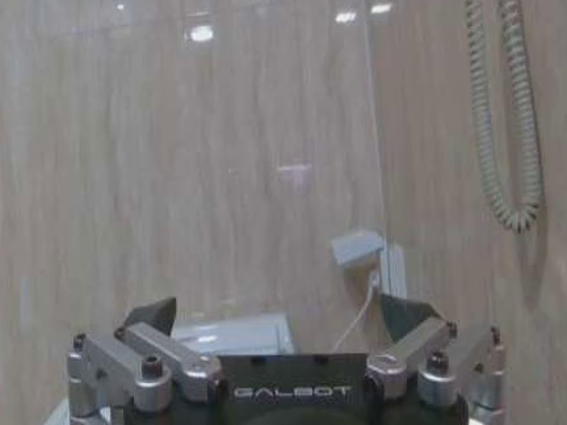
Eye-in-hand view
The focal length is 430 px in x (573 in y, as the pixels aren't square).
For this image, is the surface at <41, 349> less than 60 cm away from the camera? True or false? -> false
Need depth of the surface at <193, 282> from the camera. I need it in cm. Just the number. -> 105.4
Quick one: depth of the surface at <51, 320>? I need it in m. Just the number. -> 1.032
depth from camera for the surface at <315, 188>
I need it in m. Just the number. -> 1.054
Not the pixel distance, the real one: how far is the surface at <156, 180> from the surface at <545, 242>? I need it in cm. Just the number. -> 87.9
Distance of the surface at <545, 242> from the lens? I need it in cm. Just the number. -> 40.2
